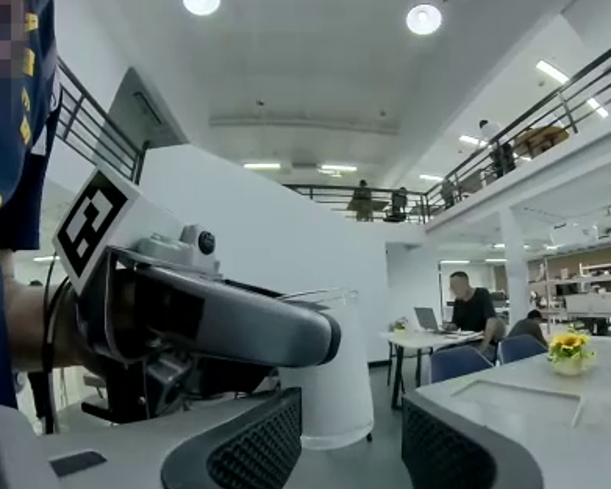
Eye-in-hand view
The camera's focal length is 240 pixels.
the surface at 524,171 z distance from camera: 2.45 m
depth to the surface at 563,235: 1.90 m
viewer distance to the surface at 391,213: 5.40 m
